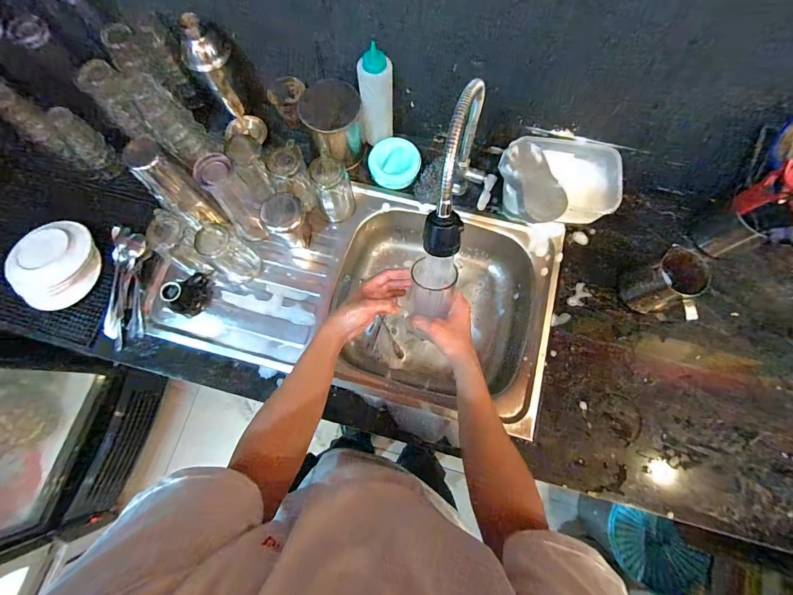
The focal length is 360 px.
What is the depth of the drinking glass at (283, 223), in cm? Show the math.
Edge pixels: (289, 193), (289, 245)
Physical size ≈ 9.5 cm
Size in the image = 245 - 193 = 52 px
Distance = focal length * physical size / size in the image = 360 * 9.5 / 52 = 65.8 cm
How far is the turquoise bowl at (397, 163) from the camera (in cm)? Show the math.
Edge pixels: (367, 163), (421, 163)
Physical size ≈ 11.0 cm
Size in the image = 421 - 367 = 54 px
Distance = focal length * physical size / size in the image = 360 * 11.0 / 54 = 73.3 cm
